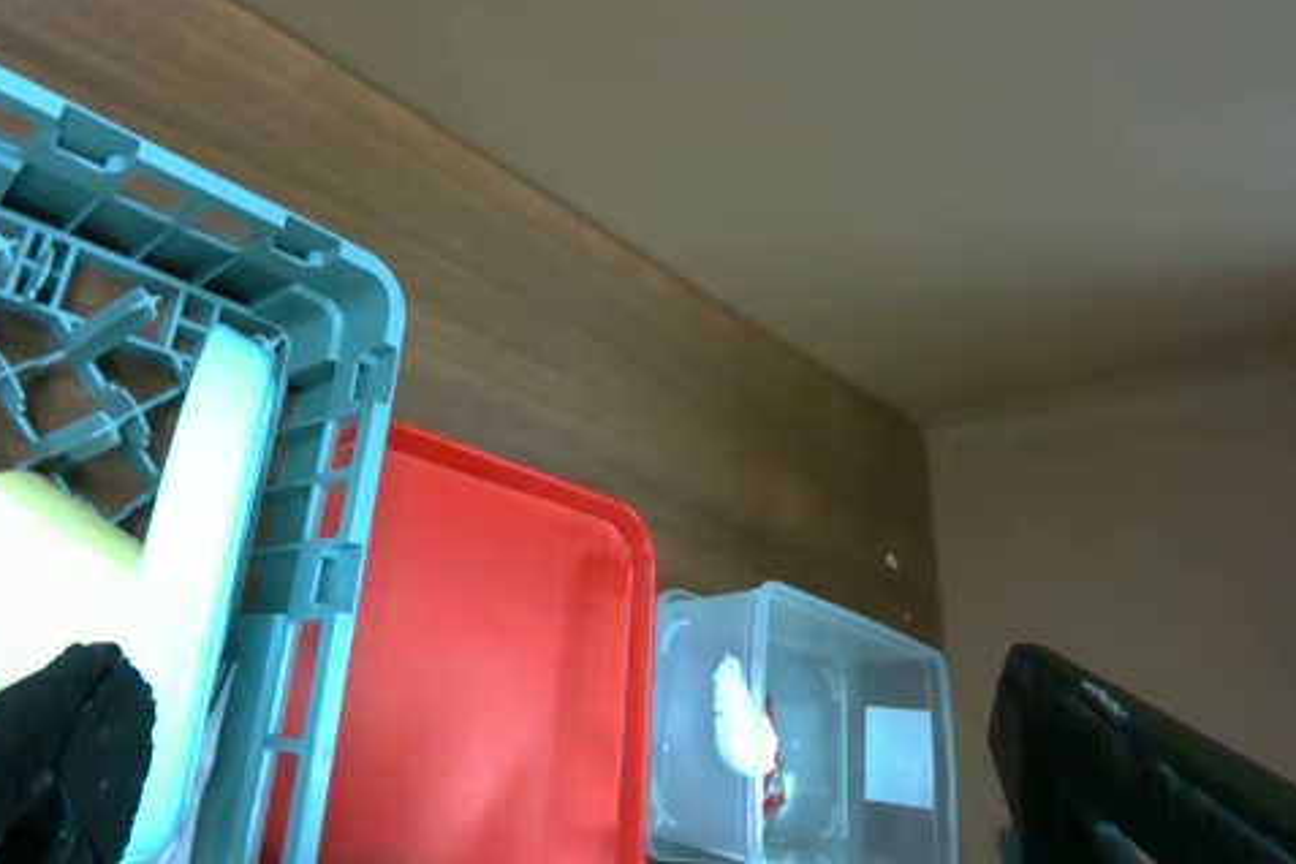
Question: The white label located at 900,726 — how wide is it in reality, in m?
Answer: 0.057 m

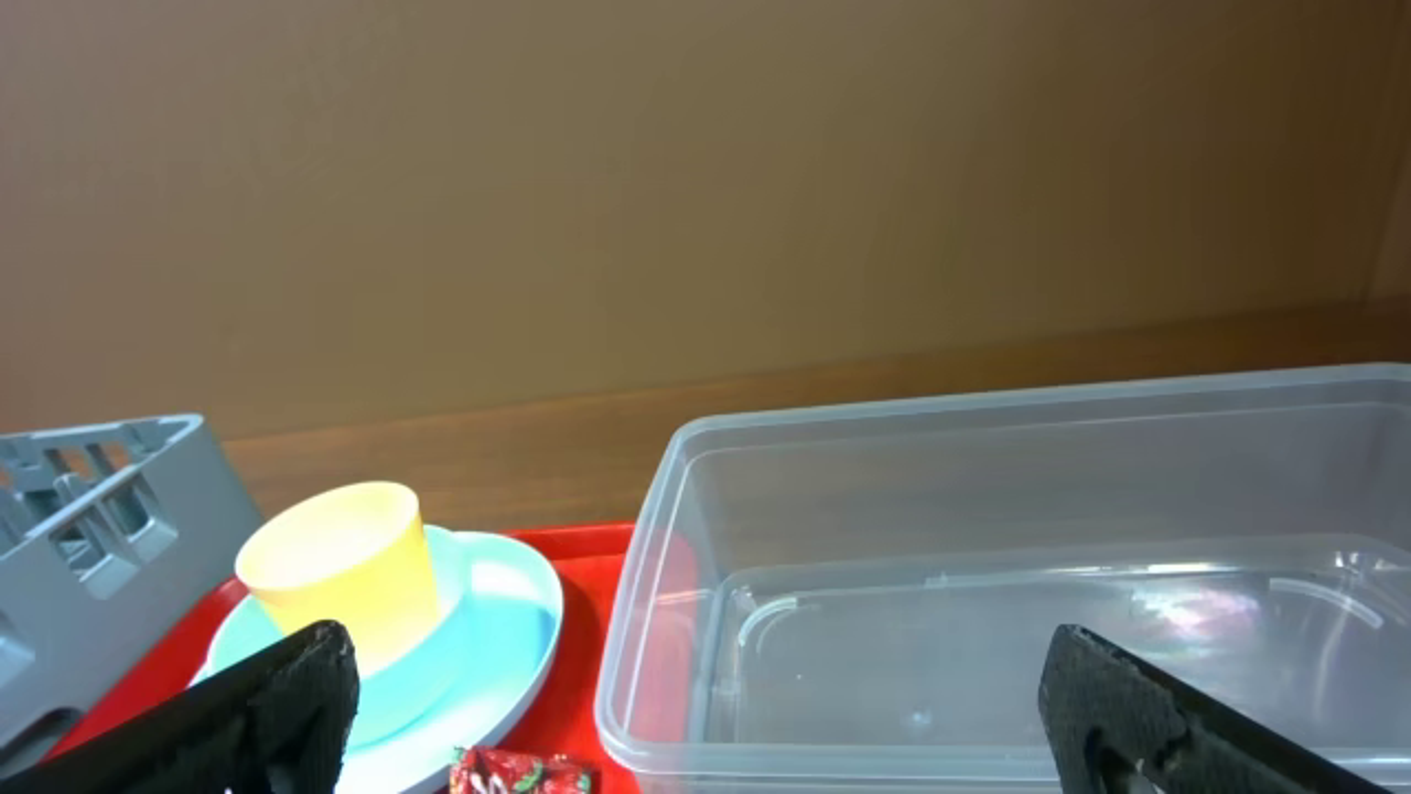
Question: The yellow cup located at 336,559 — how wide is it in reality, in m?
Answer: 0.072 m

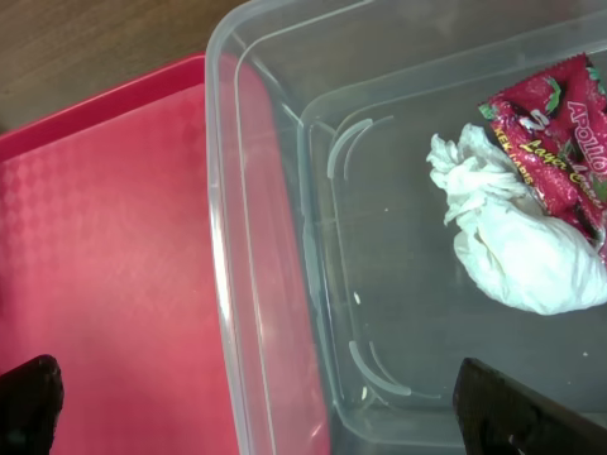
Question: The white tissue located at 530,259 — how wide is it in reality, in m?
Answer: 0.038 m

